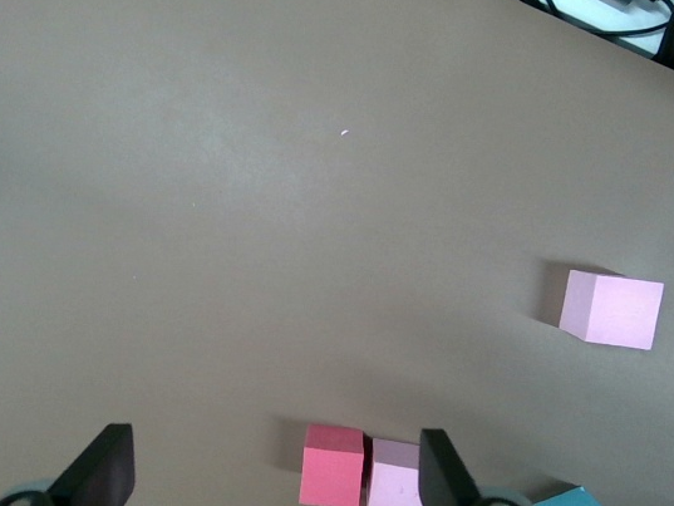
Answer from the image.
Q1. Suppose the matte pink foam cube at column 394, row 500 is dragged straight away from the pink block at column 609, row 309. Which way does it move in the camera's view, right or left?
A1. left

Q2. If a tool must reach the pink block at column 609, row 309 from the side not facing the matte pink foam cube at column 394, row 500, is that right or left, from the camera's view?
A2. right

